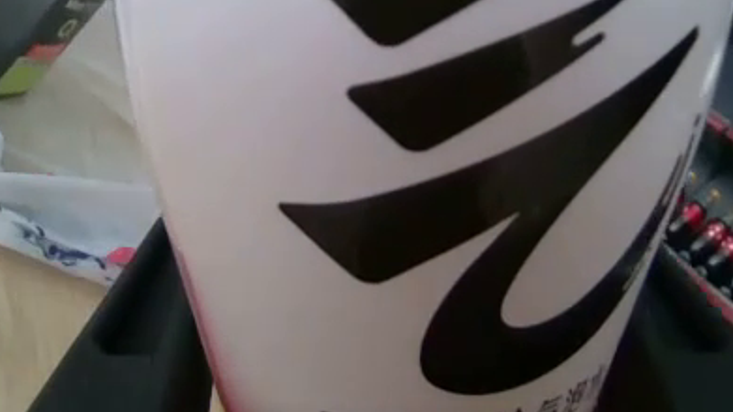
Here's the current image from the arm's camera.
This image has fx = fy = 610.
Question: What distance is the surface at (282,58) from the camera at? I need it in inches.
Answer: about 2.0 in

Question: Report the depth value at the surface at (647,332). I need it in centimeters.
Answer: about 8.5 cm

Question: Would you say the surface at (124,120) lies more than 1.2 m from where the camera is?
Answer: no

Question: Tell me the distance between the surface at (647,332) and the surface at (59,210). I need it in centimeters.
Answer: about 28.5 cm

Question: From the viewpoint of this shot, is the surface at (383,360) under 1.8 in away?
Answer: no

